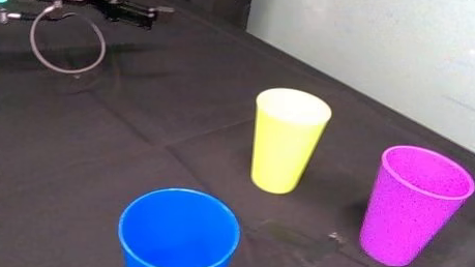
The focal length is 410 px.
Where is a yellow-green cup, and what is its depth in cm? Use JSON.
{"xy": [287, 139], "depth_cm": 33.6}
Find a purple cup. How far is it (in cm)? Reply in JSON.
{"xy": [413, 202], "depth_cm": 28.0}
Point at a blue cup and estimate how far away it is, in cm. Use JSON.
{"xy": [179, 261], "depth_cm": 27.3}
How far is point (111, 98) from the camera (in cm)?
48.9
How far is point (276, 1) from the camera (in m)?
1.022
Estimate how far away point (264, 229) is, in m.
0.341
